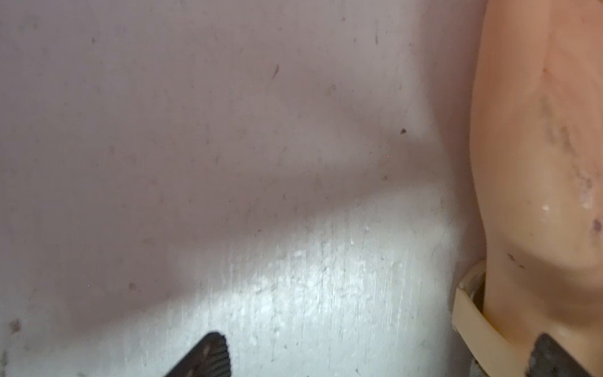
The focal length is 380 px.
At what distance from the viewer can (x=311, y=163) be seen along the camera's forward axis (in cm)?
11.8

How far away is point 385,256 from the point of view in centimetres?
13.4

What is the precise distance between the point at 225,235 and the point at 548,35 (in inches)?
4.29

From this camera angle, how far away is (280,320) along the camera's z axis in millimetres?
130

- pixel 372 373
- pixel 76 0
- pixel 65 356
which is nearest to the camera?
pixel 76 0

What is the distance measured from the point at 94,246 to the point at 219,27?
0.062 m

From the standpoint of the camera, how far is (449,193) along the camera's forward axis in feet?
0.438

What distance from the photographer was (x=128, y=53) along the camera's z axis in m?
0.099

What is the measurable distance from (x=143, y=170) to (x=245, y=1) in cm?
4.9

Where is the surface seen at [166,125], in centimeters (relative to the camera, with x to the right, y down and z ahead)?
(-3.4, -1.6, 10.6)

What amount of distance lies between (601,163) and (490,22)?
55 mm

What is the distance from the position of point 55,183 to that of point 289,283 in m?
0.067

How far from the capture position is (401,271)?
0.451 feet

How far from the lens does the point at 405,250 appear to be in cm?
13.5

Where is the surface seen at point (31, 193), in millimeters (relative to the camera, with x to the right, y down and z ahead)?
(-62, 0, 104)

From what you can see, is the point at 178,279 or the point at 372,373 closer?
the point at 178,279

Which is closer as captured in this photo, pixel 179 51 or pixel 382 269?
pixel 179 51

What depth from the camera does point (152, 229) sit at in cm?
11.3

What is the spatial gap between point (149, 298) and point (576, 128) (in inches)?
5.15

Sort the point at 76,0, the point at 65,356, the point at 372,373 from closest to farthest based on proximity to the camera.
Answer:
the point at 76,0 < the point at 65,356 < the point at 372,373

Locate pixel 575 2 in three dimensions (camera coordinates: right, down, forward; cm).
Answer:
(8.5, -5.4, 10.0)

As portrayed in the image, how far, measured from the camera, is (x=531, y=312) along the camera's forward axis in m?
0.119

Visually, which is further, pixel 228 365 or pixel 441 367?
pixel 441 367
